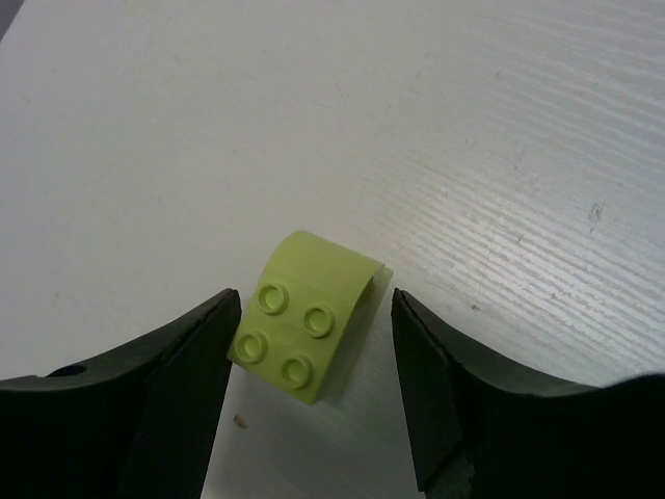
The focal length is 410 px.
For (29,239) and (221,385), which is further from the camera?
(29,239)

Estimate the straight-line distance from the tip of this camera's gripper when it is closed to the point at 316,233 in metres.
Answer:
0.030

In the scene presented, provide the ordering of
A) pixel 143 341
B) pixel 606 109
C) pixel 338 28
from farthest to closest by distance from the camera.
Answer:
pixel 338 28 → pixel 606 109 → pixel 143 341

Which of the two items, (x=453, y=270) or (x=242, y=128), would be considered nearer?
(x=453, y=270)

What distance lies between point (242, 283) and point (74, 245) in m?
0.097

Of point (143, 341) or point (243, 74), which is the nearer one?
point (143, 341)

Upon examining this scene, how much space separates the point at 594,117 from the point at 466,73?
0.159ft

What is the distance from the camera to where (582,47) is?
146 mm

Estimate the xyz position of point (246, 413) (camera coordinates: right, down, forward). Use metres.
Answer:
(-0.034, 0.063, 0.162)

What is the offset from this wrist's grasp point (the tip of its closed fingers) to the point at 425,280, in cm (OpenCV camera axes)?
(4.0, -0.8, 0.1)

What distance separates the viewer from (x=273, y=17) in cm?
18.6

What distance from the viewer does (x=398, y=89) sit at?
164mm

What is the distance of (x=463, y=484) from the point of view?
0.075m

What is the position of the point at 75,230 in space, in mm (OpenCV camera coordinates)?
(-129, -13, 202)

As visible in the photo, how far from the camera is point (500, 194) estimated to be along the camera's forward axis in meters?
0.147

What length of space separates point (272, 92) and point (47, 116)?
0.135 meters

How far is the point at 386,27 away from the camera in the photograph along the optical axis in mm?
169

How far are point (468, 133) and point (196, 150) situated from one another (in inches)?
4.69

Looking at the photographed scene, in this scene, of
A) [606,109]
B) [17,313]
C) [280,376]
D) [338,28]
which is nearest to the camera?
[280,376]

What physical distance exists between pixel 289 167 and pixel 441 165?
0.062 m

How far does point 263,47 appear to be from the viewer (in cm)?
18.6

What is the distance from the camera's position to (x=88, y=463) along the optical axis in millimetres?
61

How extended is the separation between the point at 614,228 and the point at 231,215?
0.476 ft

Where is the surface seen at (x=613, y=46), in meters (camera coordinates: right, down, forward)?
(0.099, -0.074, 0.143)

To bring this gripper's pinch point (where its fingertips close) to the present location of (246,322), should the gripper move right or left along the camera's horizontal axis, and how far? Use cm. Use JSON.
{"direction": "left", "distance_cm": 2.0}

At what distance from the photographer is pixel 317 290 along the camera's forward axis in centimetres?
11.9

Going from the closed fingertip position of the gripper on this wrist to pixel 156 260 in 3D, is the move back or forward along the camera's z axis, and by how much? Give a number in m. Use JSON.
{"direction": "forward", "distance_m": 0.036}
